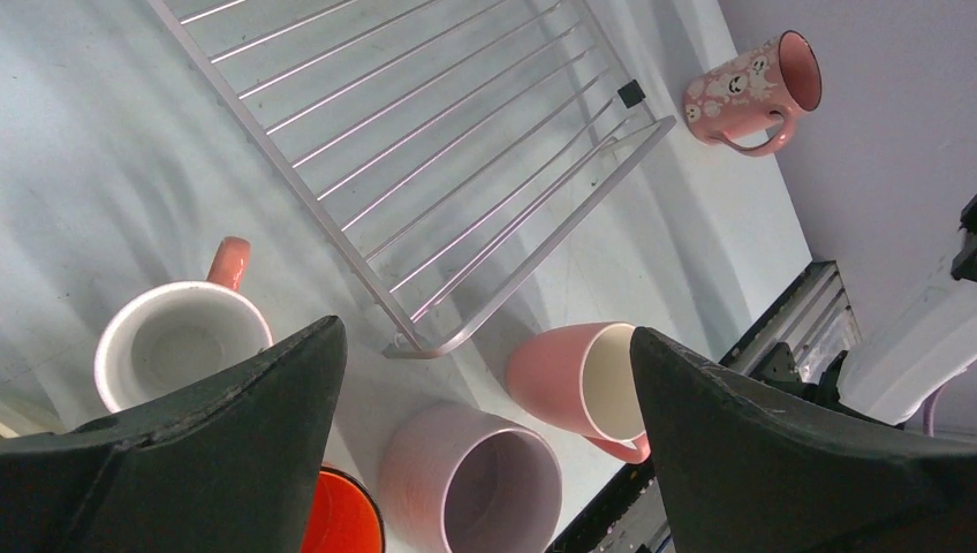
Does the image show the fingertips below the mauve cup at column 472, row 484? No.
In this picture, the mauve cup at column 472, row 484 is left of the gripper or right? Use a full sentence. Relative to my fingers, the mauve cup at column 472, row 484 is on my left.
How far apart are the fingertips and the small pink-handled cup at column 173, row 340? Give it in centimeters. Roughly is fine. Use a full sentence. Measured at the fingertips, my distance to the small pink-handled cup at column 173, row 340 is 22 cm.
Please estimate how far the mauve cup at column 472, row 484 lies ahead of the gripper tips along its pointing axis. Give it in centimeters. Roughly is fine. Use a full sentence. The approach-axis offset between the TCP and the mauve cup at column 472, row 484 is 4 cm.
